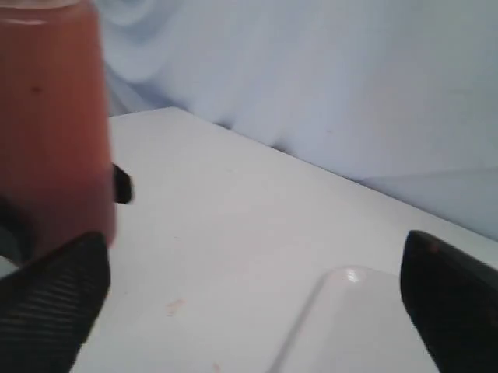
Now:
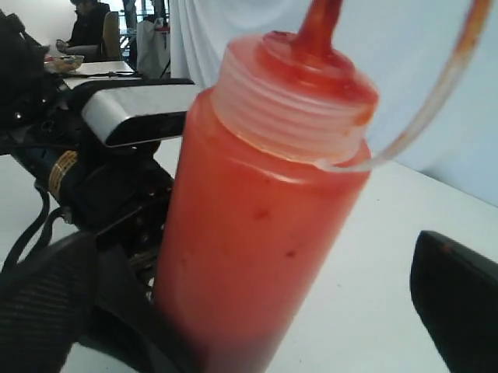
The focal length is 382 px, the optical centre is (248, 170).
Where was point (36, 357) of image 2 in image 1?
on the gripper
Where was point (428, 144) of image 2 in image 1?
[271, 120]
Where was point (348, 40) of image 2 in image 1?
[205, 33]
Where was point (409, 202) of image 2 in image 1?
[254, 169]
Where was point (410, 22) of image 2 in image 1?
[246, 16]
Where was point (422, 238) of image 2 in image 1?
on the gripper
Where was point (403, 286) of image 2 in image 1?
[227, 229]
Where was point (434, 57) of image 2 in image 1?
[266, 47]
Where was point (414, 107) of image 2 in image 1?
[258, 90]
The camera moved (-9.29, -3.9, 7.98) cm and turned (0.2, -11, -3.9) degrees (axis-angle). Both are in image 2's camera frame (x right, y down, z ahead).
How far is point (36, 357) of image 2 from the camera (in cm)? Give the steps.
In image 1: it moves with the camera, so can't triangulate
Estimated depth ≈ 9.0 cm
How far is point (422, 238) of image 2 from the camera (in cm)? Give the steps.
In image 1: it moves with the camera, so can't triangulate
Estimated depth ≈ 11.4 cm
